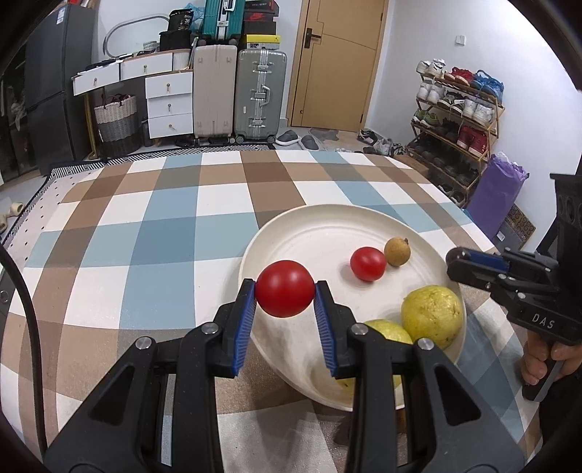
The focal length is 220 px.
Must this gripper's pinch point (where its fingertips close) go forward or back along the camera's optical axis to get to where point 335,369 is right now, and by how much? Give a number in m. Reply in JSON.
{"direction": "back", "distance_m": 0.067}

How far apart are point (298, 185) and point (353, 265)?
0.645ft

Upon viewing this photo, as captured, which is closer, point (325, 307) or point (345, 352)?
point (345, 352)

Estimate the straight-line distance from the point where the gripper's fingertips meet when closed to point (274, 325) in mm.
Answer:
70

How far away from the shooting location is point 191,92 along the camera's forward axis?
1.568m

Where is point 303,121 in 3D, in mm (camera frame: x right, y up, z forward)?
(236, 1375, 2646)

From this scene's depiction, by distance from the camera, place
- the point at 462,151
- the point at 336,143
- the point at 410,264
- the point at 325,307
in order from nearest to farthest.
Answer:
1. the point at 325,307
2. the point at 410,264
3. the point at 462,151
4. the point at 336,143

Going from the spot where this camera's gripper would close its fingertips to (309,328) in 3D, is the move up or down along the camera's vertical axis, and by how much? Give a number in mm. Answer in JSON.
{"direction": "down", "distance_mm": 53}

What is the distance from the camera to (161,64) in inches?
49.08

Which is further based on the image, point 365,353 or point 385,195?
point 385,195

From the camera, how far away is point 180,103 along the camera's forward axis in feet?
5.273

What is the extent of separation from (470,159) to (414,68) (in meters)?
1.294

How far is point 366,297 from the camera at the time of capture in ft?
0.694

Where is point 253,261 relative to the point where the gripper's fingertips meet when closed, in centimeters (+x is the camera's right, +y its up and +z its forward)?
(-2.9, 0.4, 7.5)

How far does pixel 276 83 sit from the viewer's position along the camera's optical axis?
5.540 feet

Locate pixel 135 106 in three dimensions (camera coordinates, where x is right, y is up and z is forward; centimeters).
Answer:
(-138.3, 113.3, 150.0)

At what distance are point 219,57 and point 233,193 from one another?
182.9 centimetres

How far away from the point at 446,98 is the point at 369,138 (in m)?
1.323

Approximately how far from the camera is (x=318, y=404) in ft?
0.440

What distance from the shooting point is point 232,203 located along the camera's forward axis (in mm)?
317

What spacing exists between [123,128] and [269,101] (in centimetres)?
138.6

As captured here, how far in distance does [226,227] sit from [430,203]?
16.36 inches

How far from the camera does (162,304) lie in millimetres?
182

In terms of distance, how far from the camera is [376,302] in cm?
20.6

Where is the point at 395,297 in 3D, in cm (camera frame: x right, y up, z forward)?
(11.9, -7.4, 21.1)

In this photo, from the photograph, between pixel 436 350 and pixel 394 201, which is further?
pixel 394 201

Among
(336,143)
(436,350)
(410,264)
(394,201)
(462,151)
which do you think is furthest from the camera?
(336,143)
